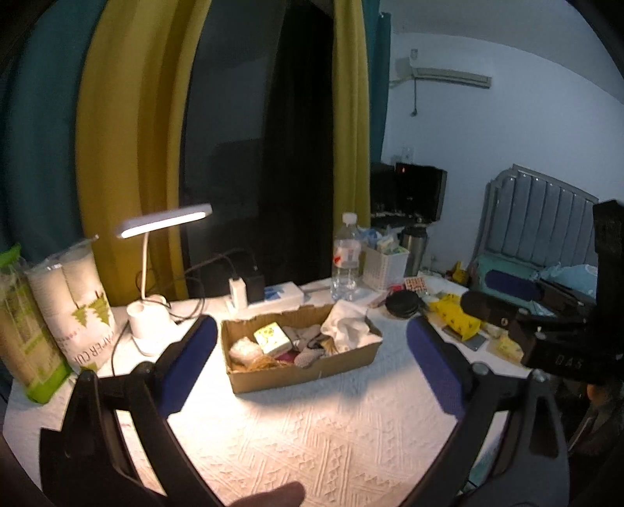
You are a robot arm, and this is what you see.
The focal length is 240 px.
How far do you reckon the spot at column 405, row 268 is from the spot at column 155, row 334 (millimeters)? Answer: Straight line: 664 millimeters.
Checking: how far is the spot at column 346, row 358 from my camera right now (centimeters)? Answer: Somewhere near 36 centimeters.
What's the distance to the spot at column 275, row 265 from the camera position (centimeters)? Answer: Somewhere near 112 centimeters.
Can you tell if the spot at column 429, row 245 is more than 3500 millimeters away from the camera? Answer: no
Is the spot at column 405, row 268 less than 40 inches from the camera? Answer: yes
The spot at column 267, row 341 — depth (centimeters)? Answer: It's roughly 37 centimeters from the lens.
